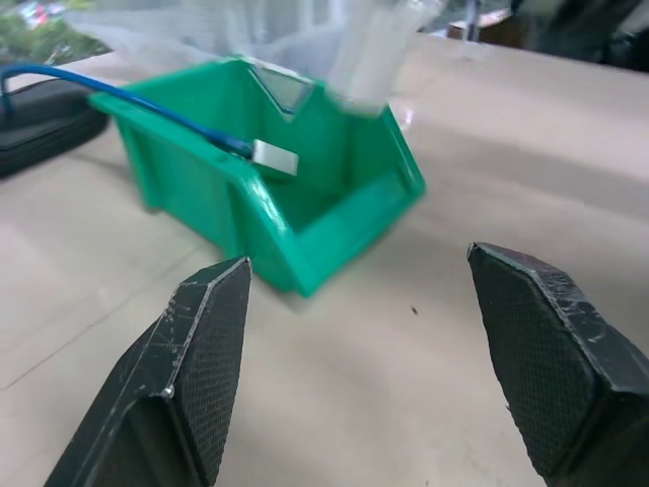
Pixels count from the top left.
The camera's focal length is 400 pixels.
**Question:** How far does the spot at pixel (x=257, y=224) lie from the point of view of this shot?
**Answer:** Roughly 0.207 m from the viewpoint.

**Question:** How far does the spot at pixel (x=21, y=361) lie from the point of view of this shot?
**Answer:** Roughly 0.195 m from the viewpoint.

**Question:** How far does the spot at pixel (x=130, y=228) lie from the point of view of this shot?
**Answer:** Roughly 0.272 m from the viewpoint.

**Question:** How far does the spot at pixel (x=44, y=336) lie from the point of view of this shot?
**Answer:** Roughly 0.207 m from the viewpoint.

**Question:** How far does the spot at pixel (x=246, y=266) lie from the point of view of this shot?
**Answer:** Roughly 0.098 m from the viewpoint.

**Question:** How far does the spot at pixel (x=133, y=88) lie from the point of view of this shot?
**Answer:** Roughly 0.247 m from the viewpoint.

